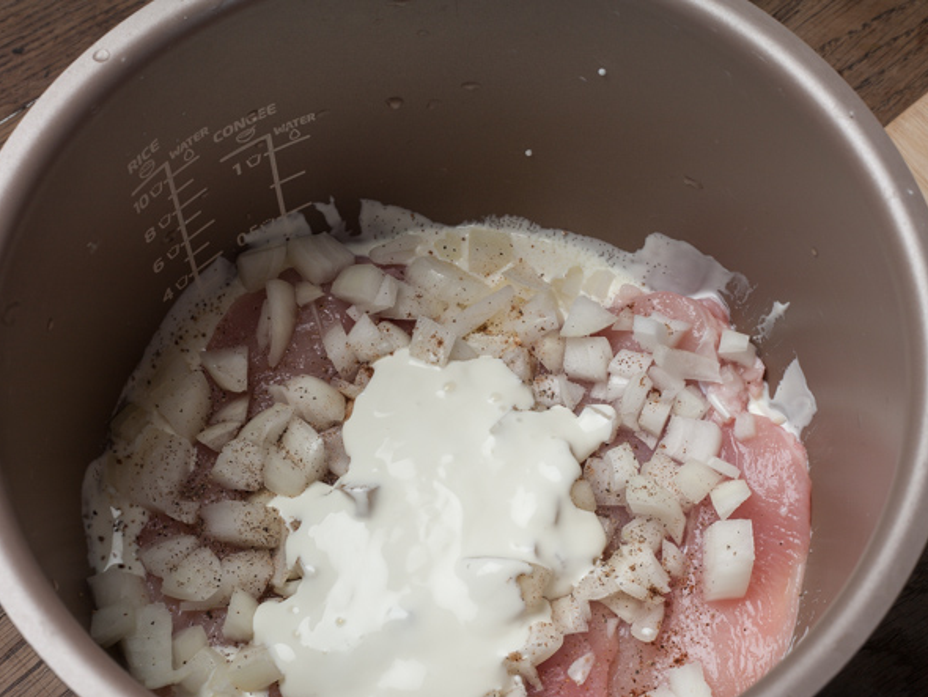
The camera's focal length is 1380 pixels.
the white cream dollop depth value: 31.1cm.
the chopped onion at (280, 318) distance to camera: 34.2cm.
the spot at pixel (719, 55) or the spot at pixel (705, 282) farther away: The spot at pixel (705, 282).
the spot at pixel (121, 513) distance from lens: 32.8cm.
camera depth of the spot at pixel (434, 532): 31.2cm.
